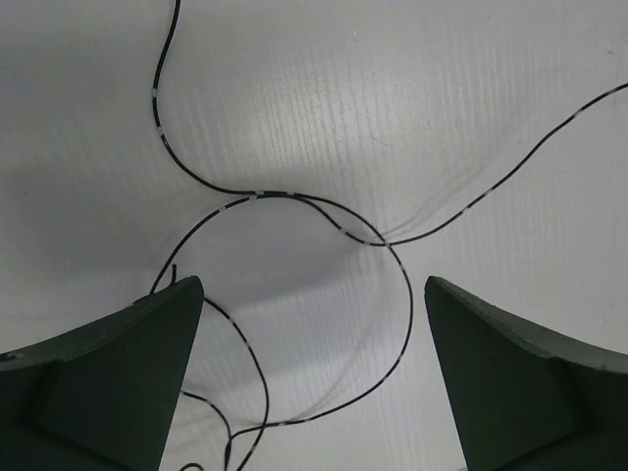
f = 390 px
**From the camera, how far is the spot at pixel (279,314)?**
0.178 meters

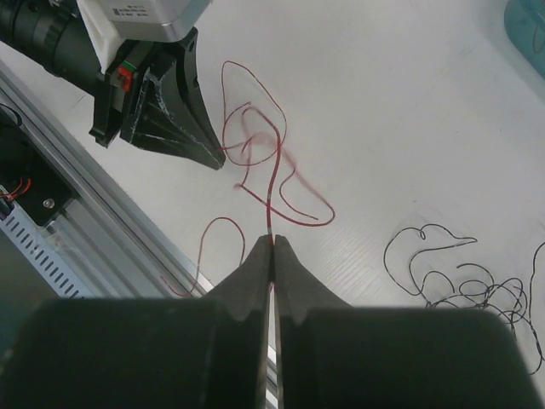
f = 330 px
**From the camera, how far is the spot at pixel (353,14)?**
0.435 meters

